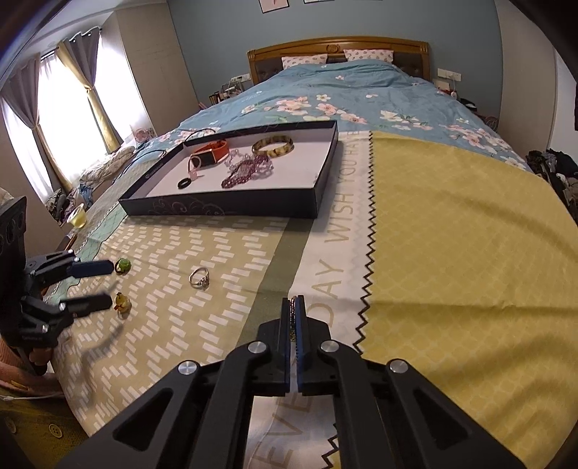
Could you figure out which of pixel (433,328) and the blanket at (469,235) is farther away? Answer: the blanket at (469,235)
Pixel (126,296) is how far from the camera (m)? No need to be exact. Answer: 0.17 meters
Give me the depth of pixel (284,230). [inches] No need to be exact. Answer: 7 inches
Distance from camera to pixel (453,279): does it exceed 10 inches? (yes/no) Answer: no
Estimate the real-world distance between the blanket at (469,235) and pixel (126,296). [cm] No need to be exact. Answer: 32 centimeters
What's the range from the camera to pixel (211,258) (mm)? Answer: 182 millimeters
